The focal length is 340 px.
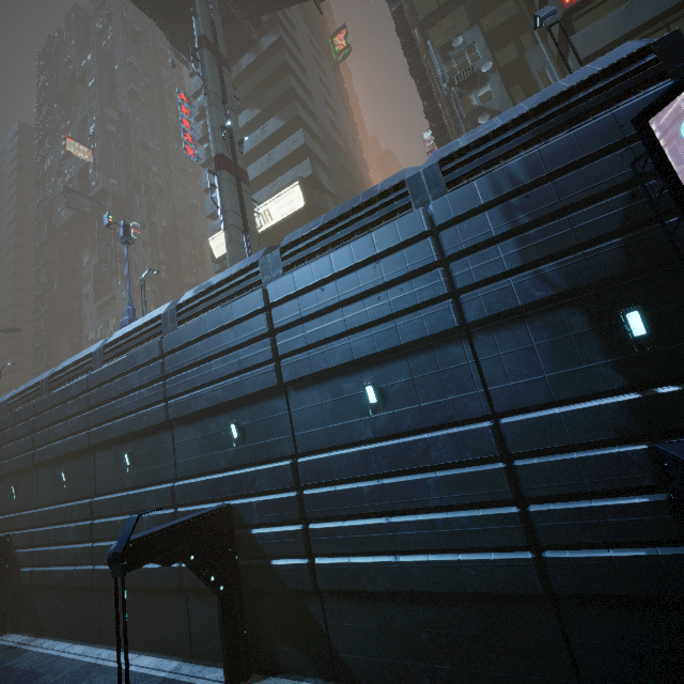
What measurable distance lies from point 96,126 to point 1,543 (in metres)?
50.7

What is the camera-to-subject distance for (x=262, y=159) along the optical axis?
1174 inches

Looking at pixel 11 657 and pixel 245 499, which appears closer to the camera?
pixel 245 499

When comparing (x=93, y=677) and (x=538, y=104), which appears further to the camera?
(x=93, y=677)

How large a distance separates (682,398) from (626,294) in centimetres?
224

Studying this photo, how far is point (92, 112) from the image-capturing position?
47562 millimetres

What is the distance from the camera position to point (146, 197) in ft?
153

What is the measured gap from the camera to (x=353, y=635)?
925cm

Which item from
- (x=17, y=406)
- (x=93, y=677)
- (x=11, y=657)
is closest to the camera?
(x=93, y=677)

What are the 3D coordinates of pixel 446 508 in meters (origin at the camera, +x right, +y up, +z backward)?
(2.58, -4.12, -8.48)

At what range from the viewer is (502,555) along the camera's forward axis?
25.0 ft

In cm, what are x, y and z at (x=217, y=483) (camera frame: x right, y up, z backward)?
(-439, -500, -1207)

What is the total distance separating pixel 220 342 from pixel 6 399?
21.1m

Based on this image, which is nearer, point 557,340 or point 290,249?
point 557,340

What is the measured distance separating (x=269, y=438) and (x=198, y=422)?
3.63 meters

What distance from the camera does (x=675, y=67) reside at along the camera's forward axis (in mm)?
7461

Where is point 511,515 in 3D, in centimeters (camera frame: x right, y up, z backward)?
(377, -386, -760)

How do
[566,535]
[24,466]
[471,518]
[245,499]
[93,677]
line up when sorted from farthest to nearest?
[24,466] → [93,677] → [245,499] → [471,518] → [566,535]

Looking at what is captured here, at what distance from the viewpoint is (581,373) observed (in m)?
7.45

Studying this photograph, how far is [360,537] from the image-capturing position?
9.25 m

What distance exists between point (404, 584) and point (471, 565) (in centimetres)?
182

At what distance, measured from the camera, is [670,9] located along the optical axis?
600 inches

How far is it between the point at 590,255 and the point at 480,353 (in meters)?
3.11
